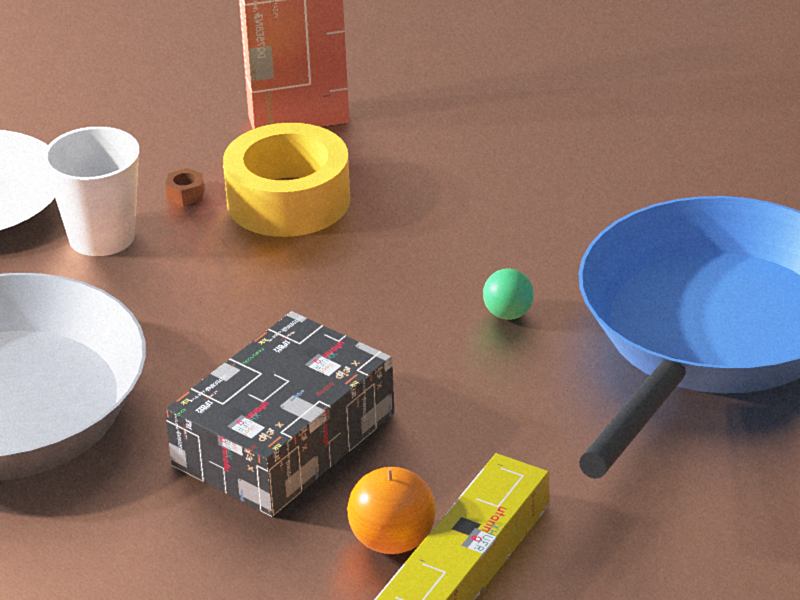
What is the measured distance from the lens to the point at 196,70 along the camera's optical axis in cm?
244.1

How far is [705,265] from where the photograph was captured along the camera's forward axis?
215.0 centimetres

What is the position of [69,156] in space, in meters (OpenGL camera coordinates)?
(-0.291, 0.127, -2.199)

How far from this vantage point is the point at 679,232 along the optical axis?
2160mm

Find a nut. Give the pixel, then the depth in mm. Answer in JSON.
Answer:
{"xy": [185, 186], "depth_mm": 2250}

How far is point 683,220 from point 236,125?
458mm

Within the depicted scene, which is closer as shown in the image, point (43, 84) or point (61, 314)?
point (61, 314)

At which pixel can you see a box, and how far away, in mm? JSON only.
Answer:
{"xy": [280, 412], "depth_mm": 1921}

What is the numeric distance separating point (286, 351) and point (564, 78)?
1.820ft

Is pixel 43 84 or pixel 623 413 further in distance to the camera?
pixel 43 84

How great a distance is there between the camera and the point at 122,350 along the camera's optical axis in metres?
2.051

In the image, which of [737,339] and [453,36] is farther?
[453,36]

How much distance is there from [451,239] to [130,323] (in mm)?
315

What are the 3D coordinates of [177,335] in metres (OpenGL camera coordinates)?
(-0.187, -0.030, -2.101)

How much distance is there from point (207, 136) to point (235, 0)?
0.254 metres

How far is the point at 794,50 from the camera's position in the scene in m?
2.435

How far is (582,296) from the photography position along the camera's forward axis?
2.127 meters

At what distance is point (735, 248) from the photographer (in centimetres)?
216.1

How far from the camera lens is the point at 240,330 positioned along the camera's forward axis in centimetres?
210.4
